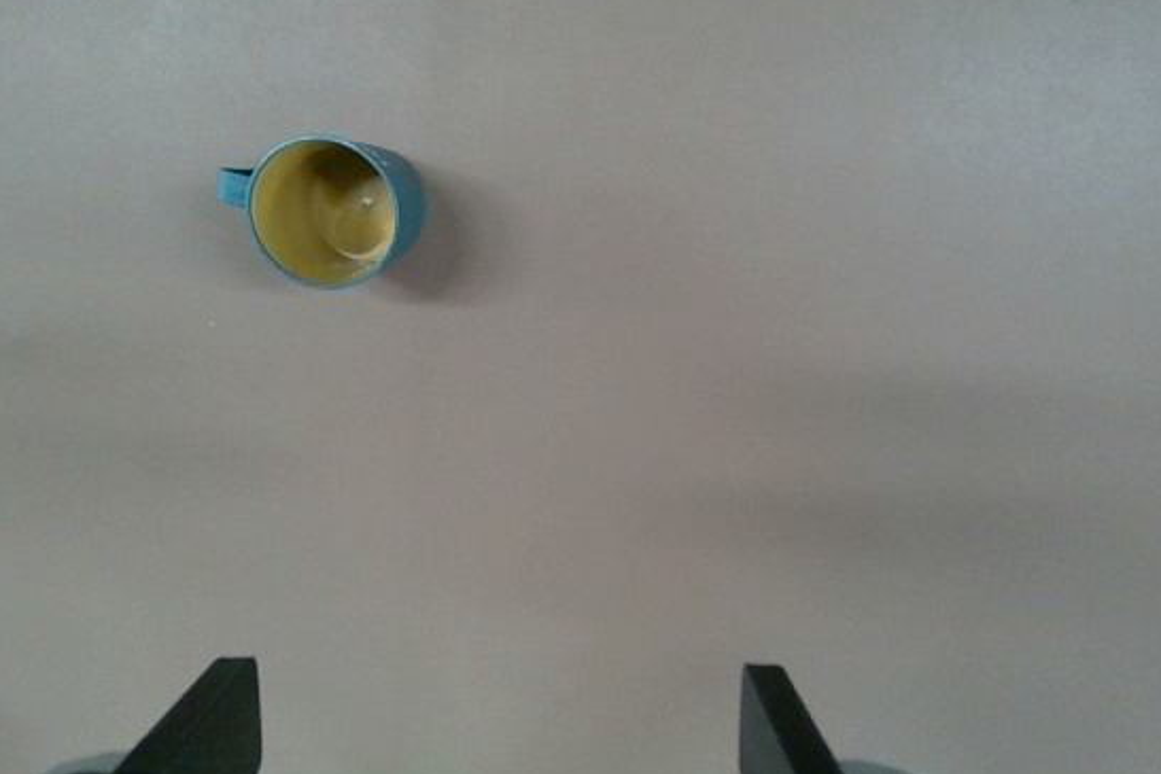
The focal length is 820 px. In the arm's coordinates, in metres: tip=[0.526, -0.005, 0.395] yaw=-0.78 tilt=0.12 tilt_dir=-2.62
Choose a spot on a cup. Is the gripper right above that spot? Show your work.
Cup: at (332, 204)
Where the gripper would land: (557, 334)
Error right in the image ≈ -0.144 m
Error up in the image ≈ 0.088 m
Image right, in the arm's axes = (cos(yaw), sin(yaw)) = (cos(-0.78), sin(-0.78)) = (0.711, -0.703)
Image up, in the arm's axes = (-sin(yaw), cos(yaw)) = (0.703, 0.711)
Move = error right × image right + error up × image up = -0.144 × (0.711, -0.703) + 0.088 × (0.703, 0.711) = (-0.041, 0.164) m
Goal = tip + move = (0.526, -0.005) + (-0.041, 0.164) = (0.485, 0.159) m
Distance to move = √((-0.041)² + 0.164²) = 0.169 m
Lined up (within 0.02 m)? 0.169 ≥ 0.02, so no
